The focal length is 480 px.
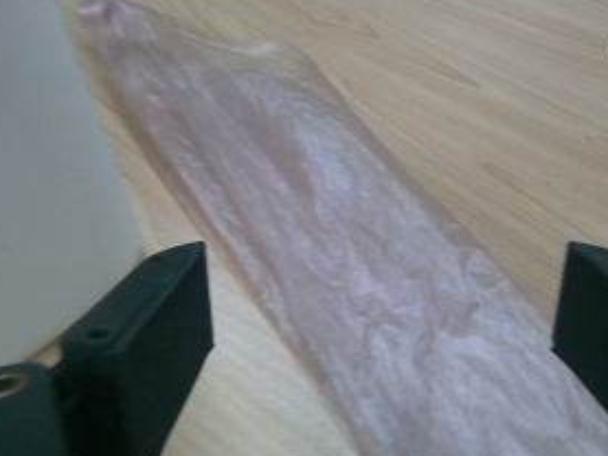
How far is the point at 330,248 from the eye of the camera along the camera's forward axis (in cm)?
19.4

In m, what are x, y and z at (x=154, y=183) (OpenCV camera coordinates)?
(-0.066, -0.020, 0.218)

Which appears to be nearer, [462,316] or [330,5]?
[462,316]

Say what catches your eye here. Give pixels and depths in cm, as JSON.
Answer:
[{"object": "bag", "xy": [352, 264], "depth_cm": 18.9}]

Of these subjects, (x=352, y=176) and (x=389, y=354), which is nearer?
(x=389, y=354)

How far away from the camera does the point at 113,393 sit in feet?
0.216

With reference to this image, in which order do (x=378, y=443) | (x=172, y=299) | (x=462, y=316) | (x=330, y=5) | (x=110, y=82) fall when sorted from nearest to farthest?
(x=172, y=299)
(x=378, y=443)
(x=462, y=316)
(x=110, y=82)
(x=330, y=5)

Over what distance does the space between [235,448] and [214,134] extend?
0.482 ft

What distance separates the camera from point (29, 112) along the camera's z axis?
0.421 ft

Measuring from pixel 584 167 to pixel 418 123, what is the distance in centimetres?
8.4

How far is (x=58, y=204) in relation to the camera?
147mm

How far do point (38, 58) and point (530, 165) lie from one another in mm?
201

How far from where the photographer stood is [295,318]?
0.175 metres

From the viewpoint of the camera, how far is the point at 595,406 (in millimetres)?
148

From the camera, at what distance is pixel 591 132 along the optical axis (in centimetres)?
23.7

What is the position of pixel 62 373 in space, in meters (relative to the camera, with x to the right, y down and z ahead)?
(-0.033, 0.020, 0.067)

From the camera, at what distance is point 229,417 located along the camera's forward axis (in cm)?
15.4

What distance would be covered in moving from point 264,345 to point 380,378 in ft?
0.138
